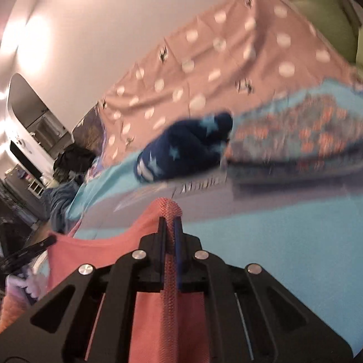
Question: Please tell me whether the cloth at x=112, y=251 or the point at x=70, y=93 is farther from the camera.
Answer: the point at x=70, y=93

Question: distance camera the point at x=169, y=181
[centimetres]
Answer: 38.1 centimetres

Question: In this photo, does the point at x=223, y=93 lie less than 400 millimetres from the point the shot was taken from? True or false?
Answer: false

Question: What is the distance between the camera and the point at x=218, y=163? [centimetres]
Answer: 32.8 centimetres

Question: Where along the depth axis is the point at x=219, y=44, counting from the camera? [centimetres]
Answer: 60.5 centimetres

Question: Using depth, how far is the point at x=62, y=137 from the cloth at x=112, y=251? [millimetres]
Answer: 4004 millimetres

